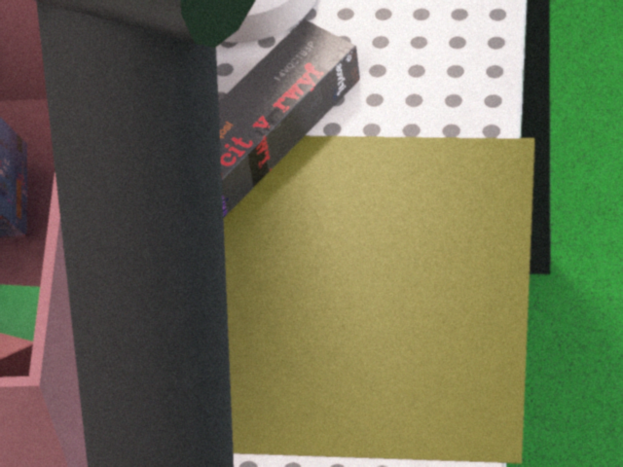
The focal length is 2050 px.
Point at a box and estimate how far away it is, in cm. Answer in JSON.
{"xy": [280, 104], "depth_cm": 141.1}
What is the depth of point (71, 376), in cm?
114.5
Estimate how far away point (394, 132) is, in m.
1.435
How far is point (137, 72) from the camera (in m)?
0.719
